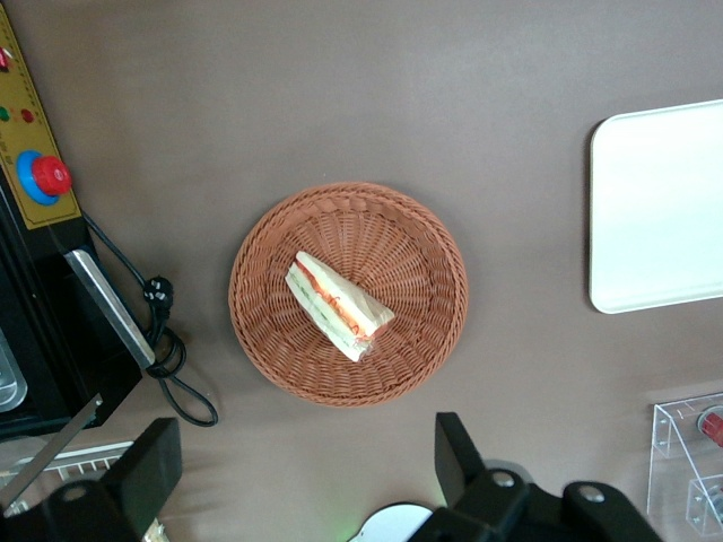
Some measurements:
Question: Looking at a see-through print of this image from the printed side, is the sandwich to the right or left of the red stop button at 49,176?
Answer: Right.

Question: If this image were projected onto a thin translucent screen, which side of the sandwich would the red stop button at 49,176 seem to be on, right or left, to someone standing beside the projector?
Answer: Left.

